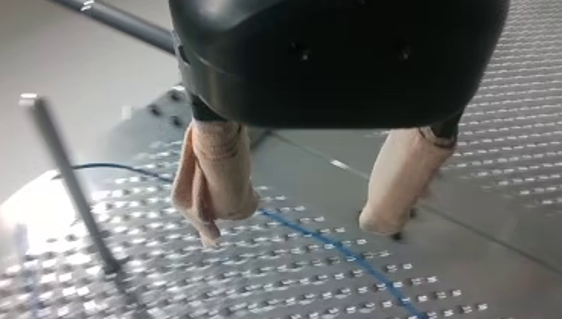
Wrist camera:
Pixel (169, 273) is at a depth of 34.9 centimetres.
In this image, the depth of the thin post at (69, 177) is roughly 28.2 centimetres.
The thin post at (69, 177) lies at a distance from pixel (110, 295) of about 10.2 centimetres.
